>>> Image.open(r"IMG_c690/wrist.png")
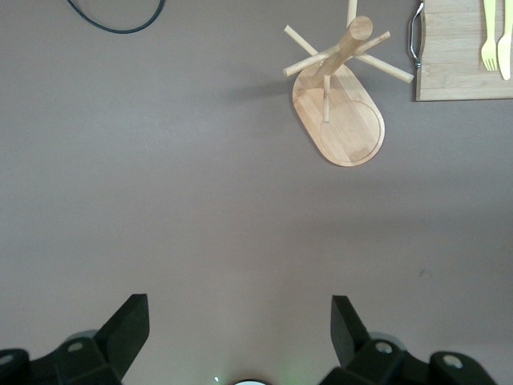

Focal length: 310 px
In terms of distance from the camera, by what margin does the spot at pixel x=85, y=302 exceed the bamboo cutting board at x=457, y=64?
About 0.107 meters.
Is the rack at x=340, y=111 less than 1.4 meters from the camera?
yes
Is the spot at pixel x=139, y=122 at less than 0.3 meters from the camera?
no
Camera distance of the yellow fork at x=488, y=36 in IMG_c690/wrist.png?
0.570 meters from the camera.
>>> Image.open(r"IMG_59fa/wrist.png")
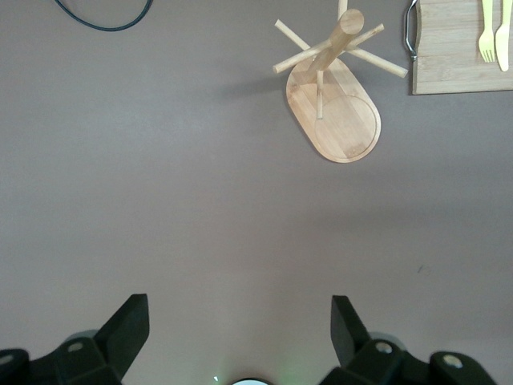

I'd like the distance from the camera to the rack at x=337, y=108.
Somewhere near 0.595 meters.
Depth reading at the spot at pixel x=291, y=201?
Estimated at 0.638 meters.
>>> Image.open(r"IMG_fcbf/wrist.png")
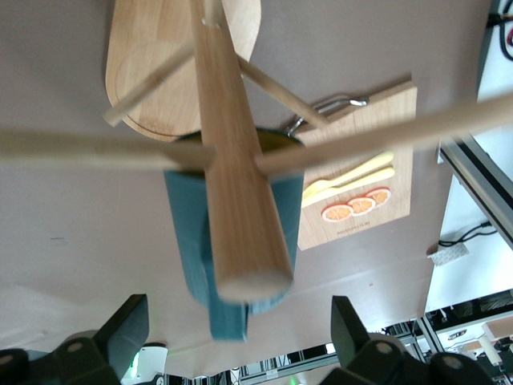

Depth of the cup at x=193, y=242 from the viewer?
It's 0.150 meters away.
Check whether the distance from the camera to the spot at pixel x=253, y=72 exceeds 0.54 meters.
no
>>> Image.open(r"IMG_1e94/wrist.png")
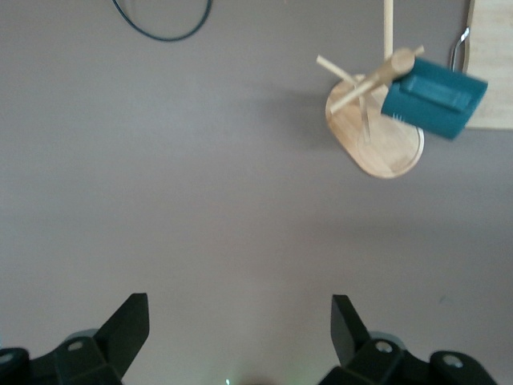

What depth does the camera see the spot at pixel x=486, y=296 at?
The depth is 0.650 meters.
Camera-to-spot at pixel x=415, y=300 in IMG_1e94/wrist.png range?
0.664 meters from the camera.
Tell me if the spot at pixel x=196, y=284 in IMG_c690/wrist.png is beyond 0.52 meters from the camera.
yes
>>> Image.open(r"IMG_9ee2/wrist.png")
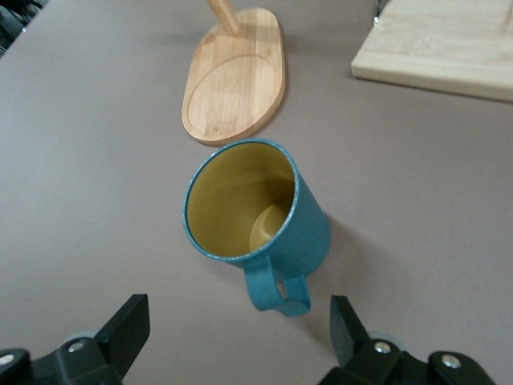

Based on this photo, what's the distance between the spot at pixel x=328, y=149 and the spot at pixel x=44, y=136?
That's roughly 0.523 meters.
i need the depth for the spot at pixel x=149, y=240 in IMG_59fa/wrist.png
0.657 meters.
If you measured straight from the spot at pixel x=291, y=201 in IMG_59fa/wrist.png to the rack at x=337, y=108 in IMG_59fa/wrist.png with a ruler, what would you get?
Roughly 0.204 meters.
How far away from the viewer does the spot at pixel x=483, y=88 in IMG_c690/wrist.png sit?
I'd estimate 0.589 meters.
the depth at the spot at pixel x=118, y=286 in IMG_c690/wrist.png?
It's about 0.682 meters away.
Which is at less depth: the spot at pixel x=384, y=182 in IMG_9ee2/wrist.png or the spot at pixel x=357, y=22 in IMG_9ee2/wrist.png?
The spot at pixel x=384, y=182 in IMG_9ee2/wrist.png, it seems.
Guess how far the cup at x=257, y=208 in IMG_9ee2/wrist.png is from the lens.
It's roughly 0.270 meters from the lens.
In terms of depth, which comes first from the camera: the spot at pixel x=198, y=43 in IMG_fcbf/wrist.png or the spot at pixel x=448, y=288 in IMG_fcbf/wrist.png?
The spot at pixel x=198, y=43 in IMG_fcbf/wrist.png is closer.
